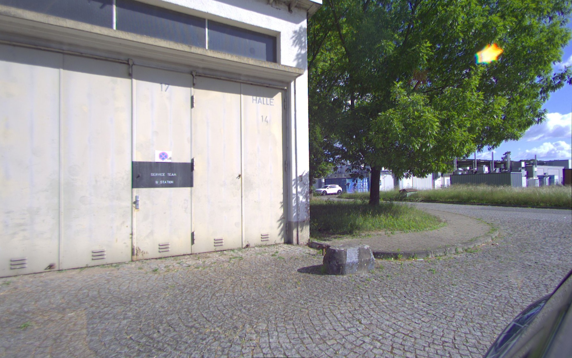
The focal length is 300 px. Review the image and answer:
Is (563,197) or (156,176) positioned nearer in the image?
(156,176)

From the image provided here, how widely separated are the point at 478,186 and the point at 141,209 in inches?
1124

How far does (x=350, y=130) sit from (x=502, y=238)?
203 inches

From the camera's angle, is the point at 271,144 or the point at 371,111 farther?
the point at 371,111

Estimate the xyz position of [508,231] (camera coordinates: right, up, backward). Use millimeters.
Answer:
(7363, -1751, -9610)

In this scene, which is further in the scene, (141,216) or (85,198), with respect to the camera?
(141,216)

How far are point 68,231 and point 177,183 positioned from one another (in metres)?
1.90

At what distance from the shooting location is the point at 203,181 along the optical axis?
6091 millimetres

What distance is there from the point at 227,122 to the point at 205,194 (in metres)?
1.56

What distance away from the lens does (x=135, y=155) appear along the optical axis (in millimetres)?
5503

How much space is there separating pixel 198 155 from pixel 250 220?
176cm

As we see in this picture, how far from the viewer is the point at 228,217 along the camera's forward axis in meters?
6.33

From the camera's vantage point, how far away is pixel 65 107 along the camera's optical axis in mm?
5011

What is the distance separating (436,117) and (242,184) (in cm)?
525

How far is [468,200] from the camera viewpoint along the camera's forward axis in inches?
966

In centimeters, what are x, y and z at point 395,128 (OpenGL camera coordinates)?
(264, 105, -685)

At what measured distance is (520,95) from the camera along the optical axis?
10408 millimetres

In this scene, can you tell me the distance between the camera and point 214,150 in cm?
622

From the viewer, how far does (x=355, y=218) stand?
9.02 m

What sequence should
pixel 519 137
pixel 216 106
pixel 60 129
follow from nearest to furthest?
pixel 60 129, pixel 216 106, pixel 519 137

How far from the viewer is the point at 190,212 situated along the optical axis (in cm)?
593

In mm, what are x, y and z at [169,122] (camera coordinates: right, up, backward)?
(-2220, 1007, -5808)

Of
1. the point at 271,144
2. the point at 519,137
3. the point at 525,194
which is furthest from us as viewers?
the point at 525,194
